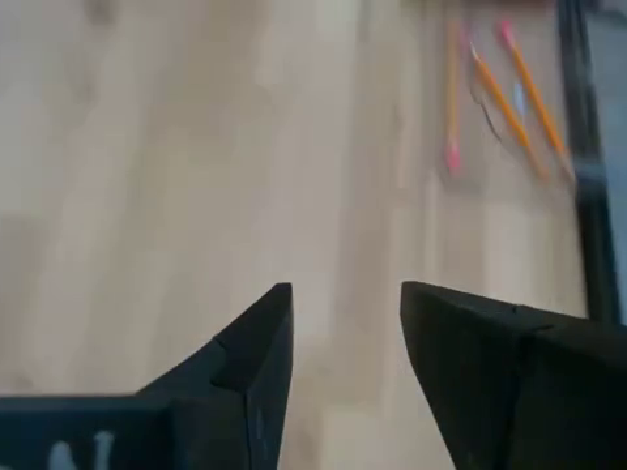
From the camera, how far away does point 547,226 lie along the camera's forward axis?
0.41 meters

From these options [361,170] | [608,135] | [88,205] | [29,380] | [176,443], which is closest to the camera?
[176,443]

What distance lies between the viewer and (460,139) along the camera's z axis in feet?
1.39

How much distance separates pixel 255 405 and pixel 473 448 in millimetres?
41

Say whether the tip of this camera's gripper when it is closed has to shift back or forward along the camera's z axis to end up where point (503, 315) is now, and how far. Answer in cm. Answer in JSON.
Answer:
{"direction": "back", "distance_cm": 3.6}

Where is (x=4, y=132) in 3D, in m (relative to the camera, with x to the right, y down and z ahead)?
(-0.266, -0.088, 0.358)

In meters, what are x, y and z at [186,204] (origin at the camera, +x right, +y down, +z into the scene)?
(-0.110, -0.027, 0.364)

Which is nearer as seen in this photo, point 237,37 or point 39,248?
point 39,248

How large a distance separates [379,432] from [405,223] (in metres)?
0.18

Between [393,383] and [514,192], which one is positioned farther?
[514,192]

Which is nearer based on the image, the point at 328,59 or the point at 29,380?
the point at 29,380

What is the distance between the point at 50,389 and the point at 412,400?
0.28m

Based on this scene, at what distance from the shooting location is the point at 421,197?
1.309ft

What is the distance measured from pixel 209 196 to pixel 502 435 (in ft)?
1.09

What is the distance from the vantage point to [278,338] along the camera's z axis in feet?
0.26

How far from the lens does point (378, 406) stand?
34.1 cm

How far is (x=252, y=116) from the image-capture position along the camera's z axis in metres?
0.40

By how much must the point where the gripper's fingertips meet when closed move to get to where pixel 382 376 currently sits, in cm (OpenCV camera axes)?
(4.7, 9.8, 23.9)

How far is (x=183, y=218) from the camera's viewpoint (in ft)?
1.18

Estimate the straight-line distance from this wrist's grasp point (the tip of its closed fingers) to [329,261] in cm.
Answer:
26.0

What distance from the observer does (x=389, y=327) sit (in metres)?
0.36

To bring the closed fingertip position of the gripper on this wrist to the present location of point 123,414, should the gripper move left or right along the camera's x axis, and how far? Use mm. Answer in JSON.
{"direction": "left", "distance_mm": 25}

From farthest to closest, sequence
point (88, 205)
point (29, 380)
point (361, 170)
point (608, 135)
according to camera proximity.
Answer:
point (608, 135) > point (361, 170) > point (88, 205) > point (29, 380)

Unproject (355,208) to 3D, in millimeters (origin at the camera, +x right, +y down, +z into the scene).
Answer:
(39, -25, 386)

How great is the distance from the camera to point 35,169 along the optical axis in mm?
354

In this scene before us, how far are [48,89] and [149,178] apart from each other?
0.12 meters

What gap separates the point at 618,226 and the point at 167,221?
425 mm
